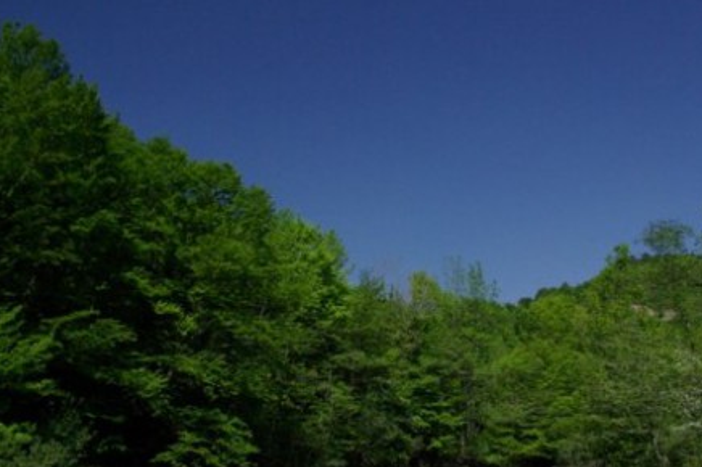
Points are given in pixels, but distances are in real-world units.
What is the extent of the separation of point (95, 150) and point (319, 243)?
984 inches

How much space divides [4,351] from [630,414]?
71.0 feet

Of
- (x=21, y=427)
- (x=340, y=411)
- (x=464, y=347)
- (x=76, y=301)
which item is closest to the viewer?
(x=21, y=427)

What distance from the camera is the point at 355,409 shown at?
166 feet

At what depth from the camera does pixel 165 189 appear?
39.3m

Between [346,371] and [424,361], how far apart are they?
7.99 m

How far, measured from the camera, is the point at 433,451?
60.9m

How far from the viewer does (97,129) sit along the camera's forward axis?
3281cm

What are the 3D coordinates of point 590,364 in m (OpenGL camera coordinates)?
(13.32, -7.31, -45.78)

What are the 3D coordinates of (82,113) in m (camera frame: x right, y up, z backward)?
(-9.90, 4.43, -31.70)

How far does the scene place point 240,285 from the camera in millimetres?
40106

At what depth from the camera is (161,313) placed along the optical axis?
3684 centimetres

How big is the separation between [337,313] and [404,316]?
27.7 ft

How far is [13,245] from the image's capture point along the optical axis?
1127 inches

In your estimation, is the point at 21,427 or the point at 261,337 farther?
the point at 261,337

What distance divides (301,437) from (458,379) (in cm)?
1996

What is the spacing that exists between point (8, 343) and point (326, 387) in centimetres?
2595

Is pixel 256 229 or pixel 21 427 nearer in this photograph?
pixel 21 427

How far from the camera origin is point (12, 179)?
28.8 m

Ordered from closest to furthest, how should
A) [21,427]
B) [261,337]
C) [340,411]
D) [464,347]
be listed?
[21,427]
[261,337]
[340,411]
[464,347]

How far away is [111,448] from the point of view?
3415 centimetres

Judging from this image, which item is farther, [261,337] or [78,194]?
[261,337]

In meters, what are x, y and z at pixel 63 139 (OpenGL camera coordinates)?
(-10.25, 3.36, -30.63)
